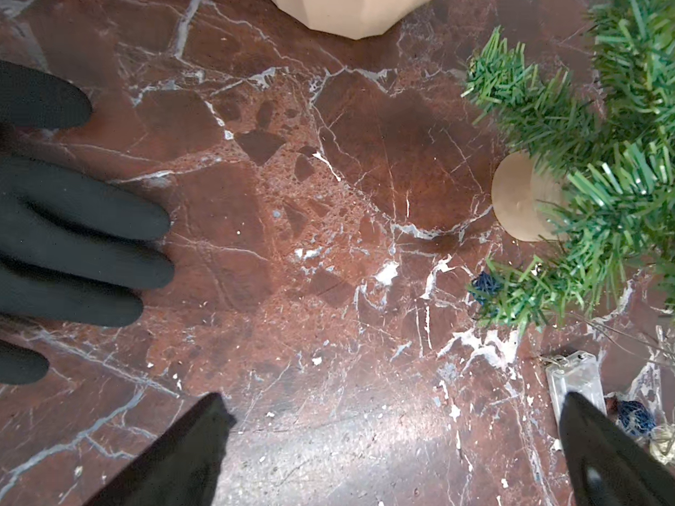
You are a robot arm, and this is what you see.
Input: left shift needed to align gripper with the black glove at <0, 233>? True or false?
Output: True
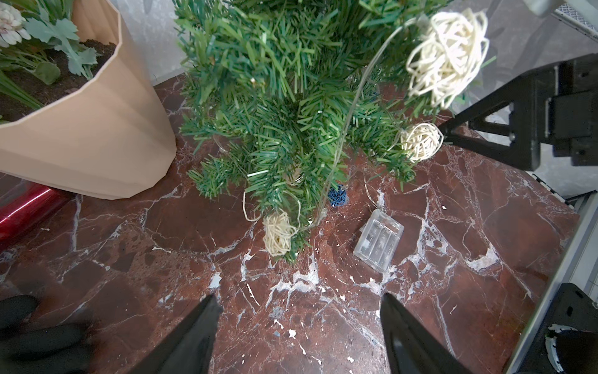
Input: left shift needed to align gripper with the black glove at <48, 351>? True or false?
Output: True
